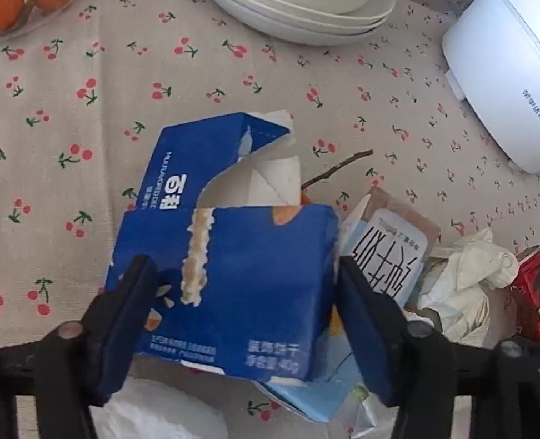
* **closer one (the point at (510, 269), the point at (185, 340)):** point at (185, 340)
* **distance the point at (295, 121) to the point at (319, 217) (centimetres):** 12.6
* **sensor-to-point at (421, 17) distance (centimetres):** 34.6
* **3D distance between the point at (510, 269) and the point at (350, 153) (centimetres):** 13.5
